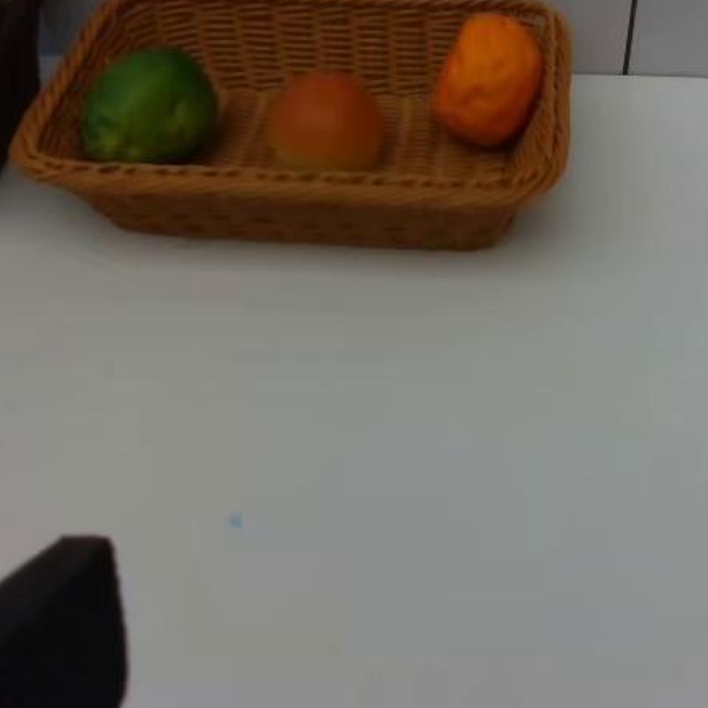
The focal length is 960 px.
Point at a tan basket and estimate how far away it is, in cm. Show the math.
Location: (305, 211)
Edge pixels: (31, 108), (568, 127)
Apparent span = √((568 − 31)² + (127 − 108)²) = 537 px
Physical span ≈ 30.0 cm
Distance from the camera = focal length × physical span ÷ apparent span = 960 × 30.0 ÷ 537 = 53.6 cm
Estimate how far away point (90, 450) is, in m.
0.466
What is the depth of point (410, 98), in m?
0.653
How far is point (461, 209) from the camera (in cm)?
50.0
